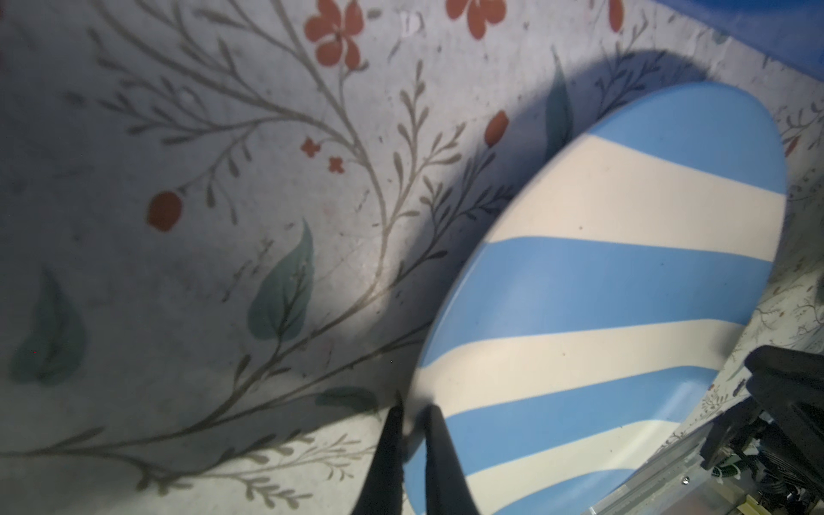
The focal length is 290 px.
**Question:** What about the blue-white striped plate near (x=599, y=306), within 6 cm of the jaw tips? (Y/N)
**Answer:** N

